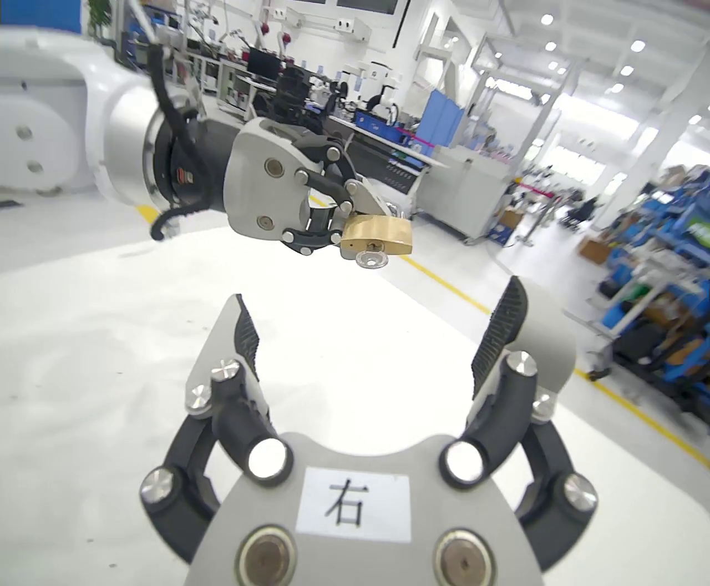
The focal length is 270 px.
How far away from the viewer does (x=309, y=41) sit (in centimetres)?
586.2

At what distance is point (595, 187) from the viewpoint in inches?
223.79

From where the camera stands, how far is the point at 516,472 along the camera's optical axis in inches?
11.84

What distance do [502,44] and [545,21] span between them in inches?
128.02

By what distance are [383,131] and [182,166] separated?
3.311 metres

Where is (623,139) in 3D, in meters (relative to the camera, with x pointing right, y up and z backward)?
(5.443, 2.694, -5.119)

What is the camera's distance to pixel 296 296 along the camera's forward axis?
0.439m

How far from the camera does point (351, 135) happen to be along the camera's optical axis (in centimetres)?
340.1

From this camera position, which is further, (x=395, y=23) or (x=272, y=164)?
(x=395, y=23)

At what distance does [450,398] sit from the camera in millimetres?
367

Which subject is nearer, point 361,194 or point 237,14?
point 361,194

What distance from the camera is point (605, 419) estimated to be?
4.646 feet

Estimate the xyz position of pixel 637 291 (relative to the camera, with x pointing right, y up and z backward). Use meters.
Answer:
(2.934, -0.229, -2.622)

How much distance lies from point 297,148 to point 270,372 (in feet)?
0.836

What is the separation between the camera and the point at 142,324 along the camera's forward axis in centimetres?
31.2

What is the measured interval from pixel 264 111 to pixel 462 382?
15.950ft

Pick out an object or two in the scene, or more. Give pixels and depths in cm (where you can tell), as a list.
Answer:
- gold lock (383, 233): 20.4 cm
- small silver key (371, 258)
